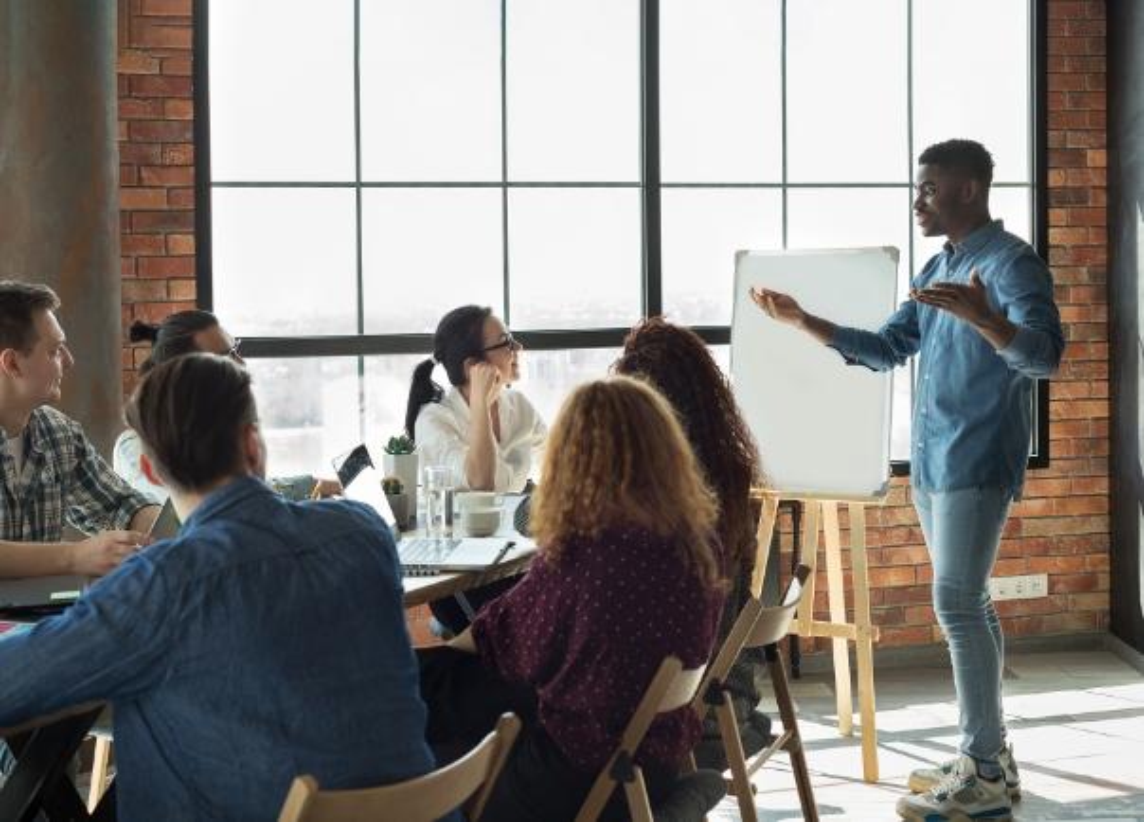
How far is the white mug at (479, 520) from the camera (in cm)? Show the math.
Edge pixels: (461, 521), (500, 521)
Physical span ≈ 8.2 cm
Span in the image = 500 - 461 = 39 px
Focal length ≈ 1650 px
Distance = focal length × physical span / span in the image = 1650 × 8.2 / 39 = 346.9 cm
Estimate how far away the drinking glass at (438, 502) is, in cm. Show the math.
Edge pixels: (437, 465), (440, 539)
Physical span ≈ 15.7 cm
Span in the image = √((440 - 437)² + (539 - 465)²) = 74 px
Distance = focal length × physical span / span in the image = 1650 × 15.7 / 74 = 350.1 cm
